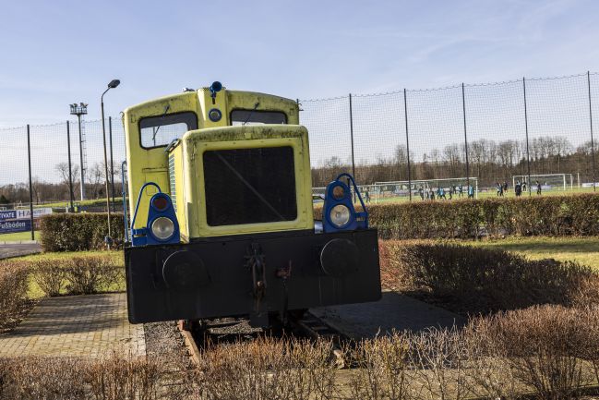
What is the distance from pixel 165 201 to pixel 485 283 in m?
5.23

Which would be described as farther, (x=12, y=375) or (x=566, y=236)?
(x=566, y=236)

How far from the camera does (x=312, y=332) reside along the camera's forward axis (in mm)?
7449

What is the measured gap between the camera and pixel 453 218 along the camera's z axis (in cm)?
1998

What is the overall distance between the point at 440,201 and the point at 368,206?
8.21 feet

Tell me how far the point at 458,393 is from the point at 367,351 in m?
0.69

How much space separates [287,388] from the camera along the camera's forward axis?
4090mm

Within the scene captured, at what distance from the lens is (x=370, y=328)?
329 inches

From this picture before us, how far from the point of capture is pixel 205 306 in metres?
6.16

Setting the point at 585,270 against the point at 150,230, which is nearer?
the point at 150,230

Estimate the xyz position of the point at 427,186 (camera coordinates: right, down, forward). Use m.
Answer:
(8.52, -0.92, 40.69)

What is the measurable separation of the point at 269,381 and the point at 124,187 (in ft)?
17.7

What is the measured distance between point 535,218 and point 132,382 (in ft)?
57.2

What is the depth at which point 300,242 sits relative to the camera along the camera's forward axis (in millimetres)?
6395

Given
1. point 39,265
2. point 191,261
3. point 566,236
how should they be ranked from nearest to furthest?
point 191,261 < point 39,265 < point 566,236

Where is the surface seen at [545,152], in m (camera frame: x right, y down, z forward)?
(13.40, -2.56, 33.31)

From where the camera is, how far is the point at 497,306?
852 cm

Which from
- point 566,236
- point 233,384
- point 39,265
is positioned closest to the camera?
point 233,384

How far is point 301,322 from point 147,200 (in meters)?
2.63

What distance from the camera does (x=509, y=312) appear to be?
18.1 feet

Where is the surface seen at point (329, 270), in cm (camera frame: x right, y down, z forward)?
(30, 71, 619)

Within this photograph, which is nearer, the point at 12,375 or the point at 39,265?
the point at 12,375

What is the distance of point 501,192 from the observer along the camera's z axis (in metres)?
40.2
